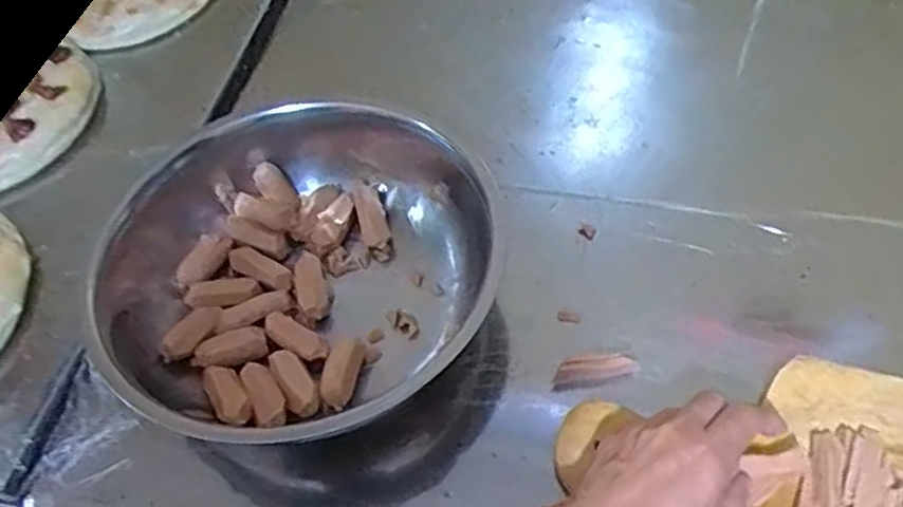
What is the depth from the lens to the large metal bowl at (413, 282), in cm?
49.3
